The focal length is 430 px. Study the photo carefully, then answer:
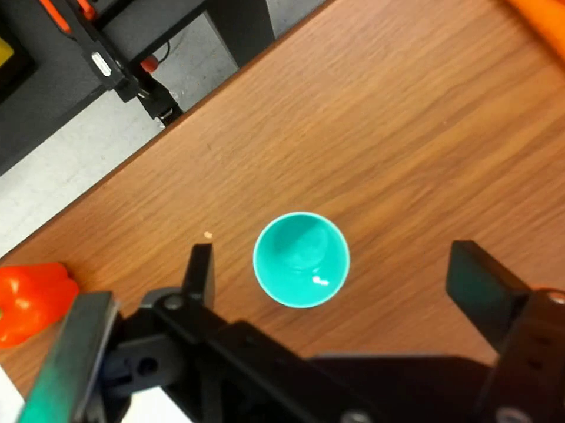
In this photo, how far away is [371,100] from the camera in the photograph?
0.982 feet

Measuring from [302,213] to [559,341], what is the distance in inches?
8.04

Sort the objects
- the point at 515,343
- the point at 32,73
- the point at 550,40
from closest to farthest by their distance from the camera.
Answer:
the point at 515,343 < the point at 550,40 < the point at 32,73

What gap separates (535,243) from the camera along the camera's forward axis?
30.7cm

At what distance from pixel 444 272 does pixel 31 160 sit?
3.498ft

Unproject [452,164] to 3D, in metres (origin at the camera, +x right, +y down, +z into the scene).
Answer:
(0.116, -0.032, 0.303)

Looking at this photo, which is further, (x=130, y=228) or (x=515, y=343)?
(x=130, y=228)

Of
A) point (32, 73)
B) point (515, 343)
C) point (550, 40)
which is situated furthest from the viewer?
point (32, 73)

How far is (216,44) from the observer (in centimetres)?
103.2

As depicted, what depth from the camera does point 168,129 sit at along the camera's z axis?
296mm

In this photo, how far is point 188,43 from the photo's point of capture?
1035 millimetres

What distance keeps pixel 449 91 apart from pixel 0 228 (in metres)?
1.148

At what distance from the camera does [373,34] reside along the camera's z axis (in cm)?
29.5

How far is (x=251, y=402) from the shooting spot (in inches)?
3.25

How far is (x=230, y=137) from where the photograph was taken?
0.300 meters

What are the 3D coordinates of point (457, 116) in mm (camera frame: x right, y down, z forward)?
(117, -65, 300)

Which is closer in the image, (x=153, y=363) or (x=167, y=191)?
(x=153, y=363)

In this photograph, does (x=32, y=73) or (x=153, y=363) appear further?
(x=32, y=73)

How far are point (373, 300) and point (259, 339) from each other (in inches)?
9.22

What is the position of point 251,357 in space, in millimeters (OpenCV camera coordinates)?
(-6, 29, 86)

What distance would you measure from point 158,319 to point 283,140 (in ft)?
0.692

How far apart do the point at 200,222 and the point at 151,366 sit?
198 millimetres

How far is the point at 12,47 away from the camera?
0.323m
